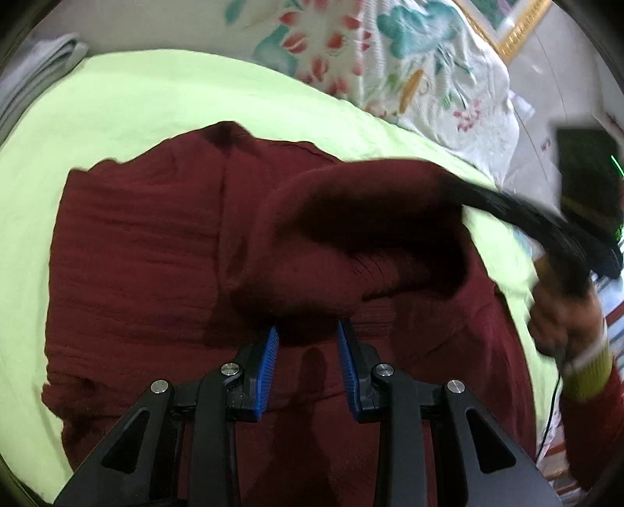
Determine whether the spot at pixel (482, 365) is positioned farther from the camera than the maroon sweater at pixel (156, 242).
Yes
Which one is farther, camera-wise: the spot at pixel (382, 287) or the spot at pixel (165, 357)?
spot at pixel (382, 287)
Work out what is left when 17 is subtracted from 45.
28
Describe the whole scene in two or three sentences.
A dark red garment or cloth lies partly folded on a light green surface, with one part lifted by a black gripper-like device held in a person's hand at the right. Two black gripper fingers with blue inner edges point in from the bottom of the view. A floral-patterned cloth, a folded grey cloth and part of a gold frame are visible toward the top.
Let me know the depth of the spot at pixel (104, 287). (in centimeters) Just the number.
9.3
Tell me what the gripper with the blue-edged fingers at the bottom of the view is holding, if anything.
Its fingers are open and it doesn't appear to be holding anything.
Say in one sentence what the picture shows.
The picture shows a dark red piece of fabric being handled on a light green surface with black gripper devices.
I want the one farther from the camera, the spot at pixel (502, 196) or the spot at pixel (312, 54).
spot at pixel (312, 54)
